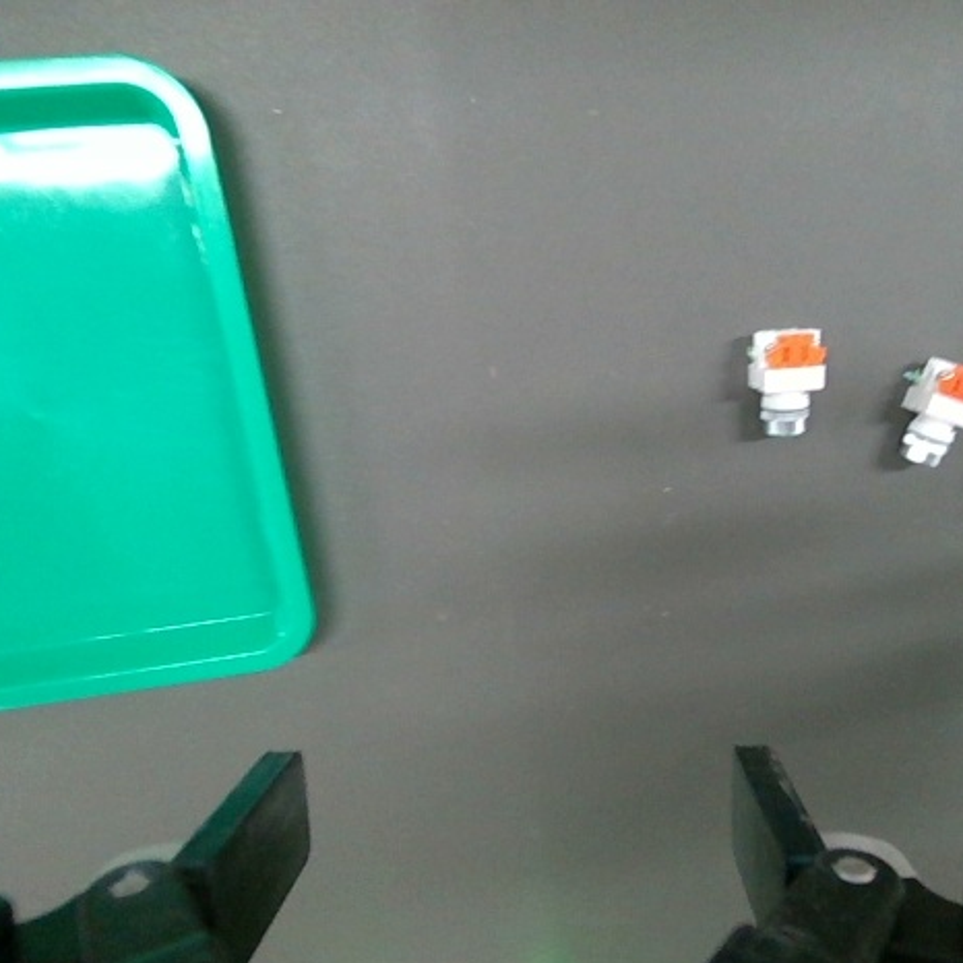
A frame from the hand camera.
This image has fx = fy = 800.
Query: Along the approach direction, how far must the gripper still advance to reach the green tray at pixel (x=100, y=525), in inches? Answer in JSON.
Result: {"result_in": 12.1}
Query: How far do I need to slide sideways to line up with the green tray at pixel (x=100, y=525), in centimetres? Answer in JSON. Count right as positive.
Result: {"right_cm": -26.8}
